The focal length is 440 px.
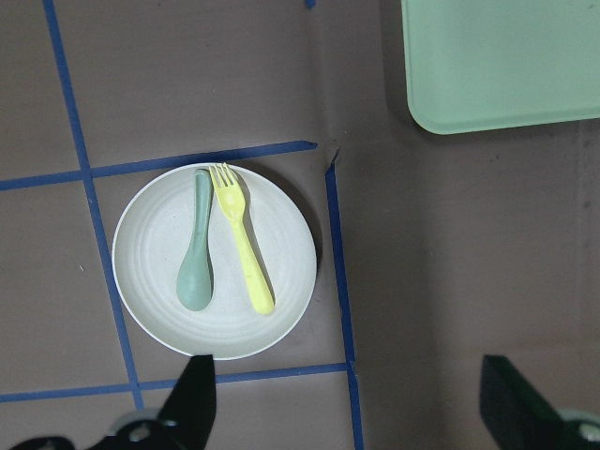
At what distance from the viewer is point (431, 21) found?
0.40 meters

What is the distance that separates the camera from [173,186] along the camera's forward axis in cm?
42.6

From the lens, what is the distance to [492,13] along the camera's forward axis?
39.1 centimetres

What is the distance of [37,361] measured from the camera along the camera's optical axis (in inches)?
19.08

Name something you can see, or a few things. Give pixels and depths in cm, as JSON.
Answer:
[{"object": "fork", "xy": [242, 239], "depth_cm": 43.0}]

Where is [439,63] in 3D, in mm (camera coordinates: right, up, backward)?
(121, 149, -403)

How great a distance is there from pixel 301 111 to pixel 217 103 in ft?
0.27

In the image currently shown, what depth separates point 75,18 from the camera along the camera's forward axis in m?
0.40

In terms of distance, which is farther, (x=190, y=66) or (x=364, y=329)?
(x=364, y=329)

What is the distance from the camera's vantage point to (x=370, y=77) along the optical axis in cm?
40.8

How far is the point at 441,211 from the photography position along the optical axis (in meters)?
0.43

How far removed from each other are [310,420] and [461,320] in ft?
0.66

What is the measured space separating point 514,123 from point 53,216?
463 millimetres

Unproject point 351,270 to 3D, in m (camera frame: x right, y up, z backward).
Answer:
(0.045, -0.047, -0.452)

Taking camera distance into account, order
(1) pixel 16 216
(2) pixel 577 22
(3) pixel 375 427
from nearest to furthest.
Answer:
1. (2) pixel 577 22
2. (1) pixel 16 216
3. (3) pixel 375 427

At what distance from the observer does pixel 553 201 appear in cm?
42.9

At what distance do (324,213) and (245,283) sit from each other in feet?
0.36

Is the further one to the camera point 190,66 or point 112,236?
point 112,236
